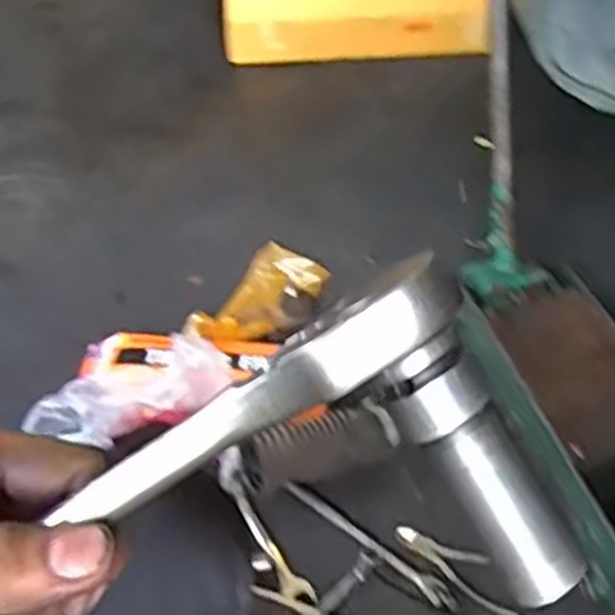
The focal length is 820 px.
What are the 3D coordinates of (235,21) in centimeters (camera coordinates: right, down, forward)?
(-15.5, -61.5, 172.1)

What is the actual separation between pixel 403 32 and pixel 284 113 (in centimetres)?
32.0

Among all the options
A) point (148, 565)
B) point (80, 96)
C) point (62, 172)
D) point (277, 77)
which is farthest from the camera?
point (277, 77)

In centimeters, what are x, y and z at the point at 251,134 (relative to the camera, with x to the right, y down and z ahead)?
(-12.5, -38.4, 179.5)

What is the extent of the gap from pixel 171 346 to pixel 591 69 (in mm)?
655

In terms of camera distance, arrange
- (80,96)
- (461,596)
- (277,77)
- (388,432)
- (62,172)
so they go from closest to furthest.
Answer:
1. (461,596)
2. (388,432)
3. (62,172)
4. (80,96)
5. (277,77)

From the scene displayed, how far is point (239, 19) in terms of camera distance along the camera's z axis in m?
1.73

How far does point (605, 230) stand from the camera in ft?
4.40

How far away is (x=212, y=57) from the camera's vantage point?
1867mm

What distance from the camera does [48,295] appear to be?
1.36 m

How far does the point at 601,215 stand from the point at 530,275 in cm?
33.8

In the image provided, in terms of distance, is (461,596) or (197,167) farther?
(197,167)

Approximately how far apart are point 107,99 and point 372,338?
63.54 inches

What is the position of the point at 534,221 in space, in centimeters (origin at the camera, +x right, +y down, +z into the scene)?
(38.1, -14.5, 135.3)

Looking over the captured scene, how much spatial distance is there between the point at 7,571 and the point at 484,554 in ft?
2.59

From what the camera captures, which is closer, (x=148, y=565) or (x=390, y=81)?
(x=148, y=565)

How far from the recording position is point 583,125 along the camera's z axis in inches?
50.36

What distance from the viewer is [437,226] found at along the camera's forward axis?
1.38 metres

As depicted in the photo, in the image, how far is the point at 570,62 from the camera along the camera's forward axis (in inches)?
22.24

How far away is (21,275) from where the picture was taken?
133.1 centimetres

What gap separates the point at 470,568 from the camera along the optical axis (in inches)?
37.12

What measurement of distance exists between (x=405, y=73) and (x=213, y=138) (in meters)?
0.44

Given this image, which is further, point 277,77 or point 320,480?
point 277,77
